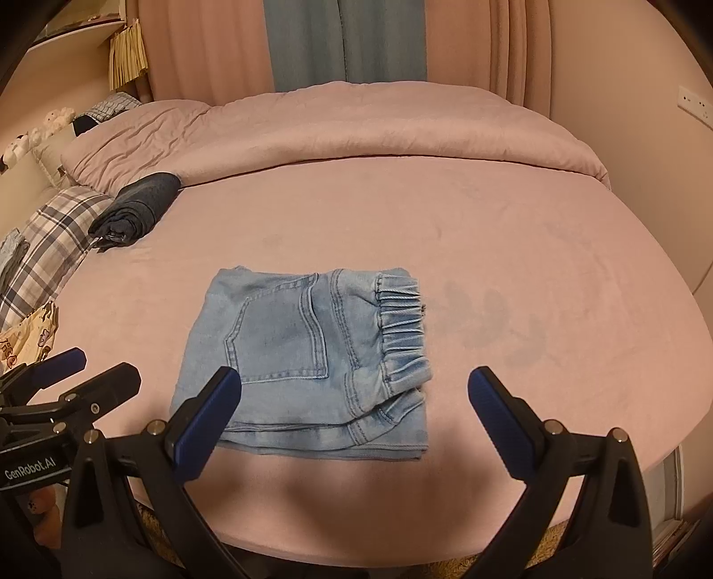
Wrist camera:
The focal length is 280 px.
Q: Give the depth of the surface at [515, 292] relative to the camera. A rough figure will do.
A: 29cm
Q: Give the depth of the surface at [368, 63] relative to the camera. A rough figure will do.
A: 98cm
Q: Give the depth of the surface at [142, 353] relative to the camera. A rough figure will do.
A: 27cm
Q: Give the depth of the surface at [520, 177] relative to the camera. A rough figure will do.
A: 49cm
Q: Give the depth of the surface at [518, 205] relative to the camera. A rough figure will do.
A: 41cm
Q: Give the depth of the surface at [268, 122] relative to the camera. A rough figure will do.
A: 72cm
